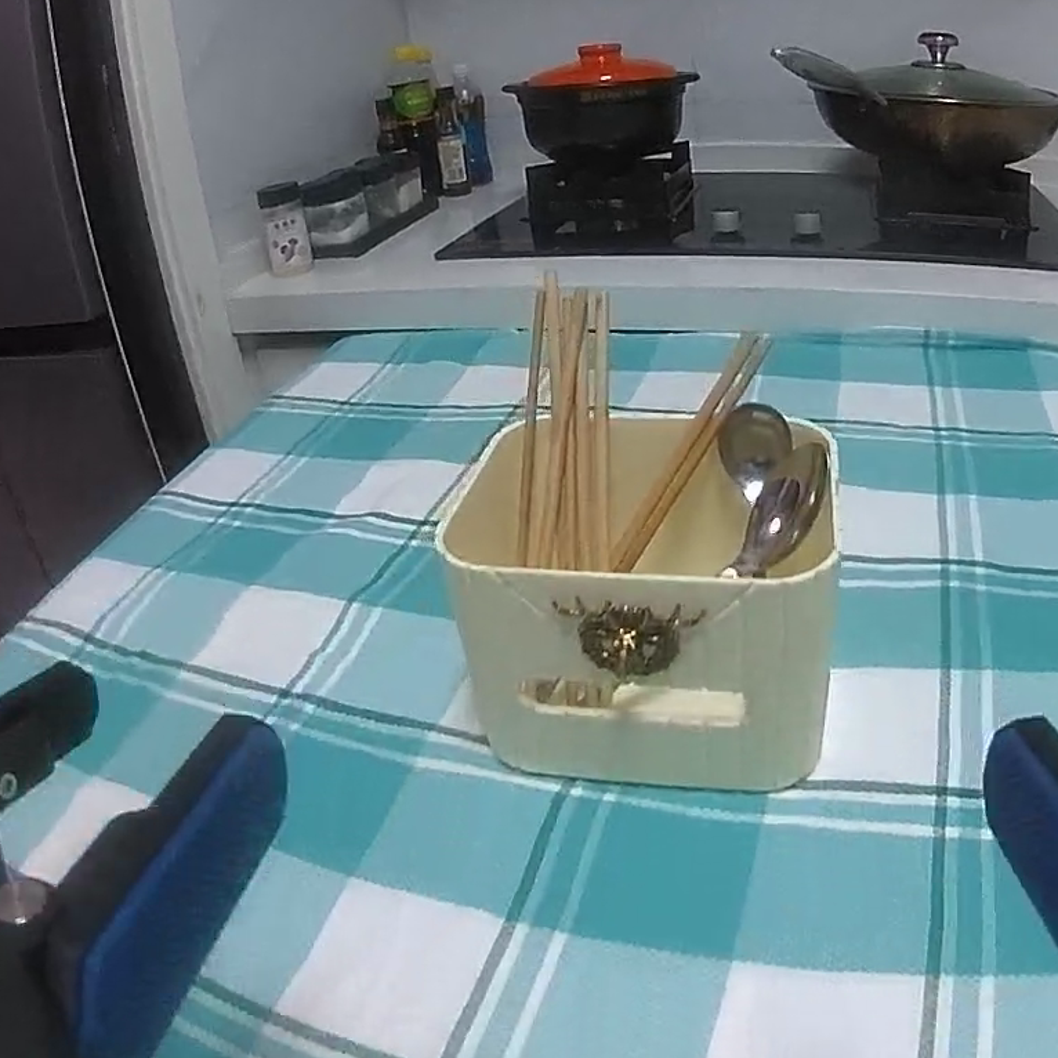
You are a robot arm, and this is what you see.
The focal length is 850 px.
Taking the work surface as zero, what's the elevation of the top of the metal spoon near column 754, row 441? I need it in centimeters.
12.6 cm.

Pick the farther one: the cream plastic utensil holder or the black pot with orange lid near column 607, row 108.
The black pot with orange lid.

